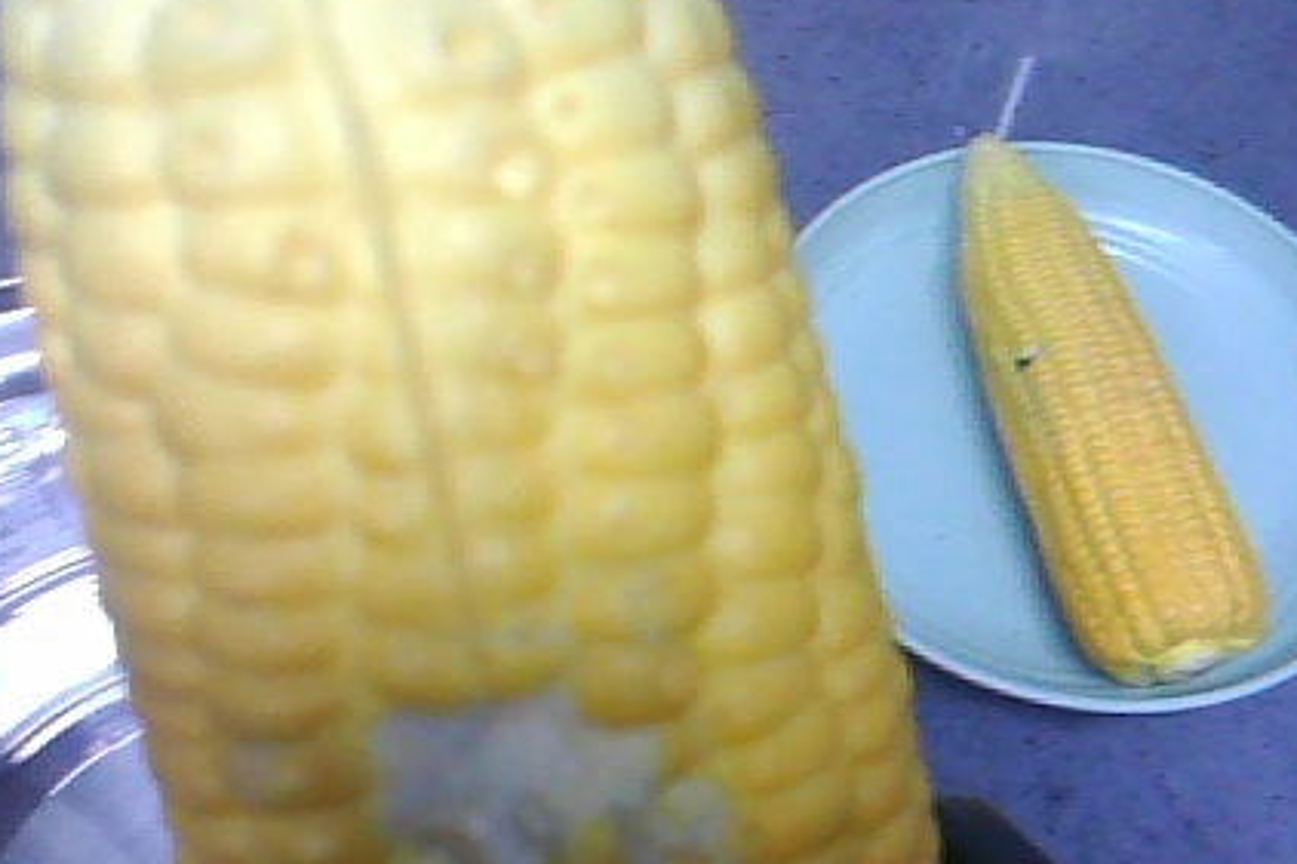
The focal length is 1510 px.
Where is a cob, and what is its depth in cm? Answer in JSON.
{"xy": [459, 468], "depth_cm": 7.6}
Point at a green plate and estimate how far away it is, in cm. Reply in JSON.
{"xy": [1286, 370], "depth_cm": 47.6}
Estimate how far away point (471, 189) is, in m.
0.075
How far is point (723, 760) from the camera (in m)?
0.083
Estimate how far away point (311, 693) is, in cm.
7.9
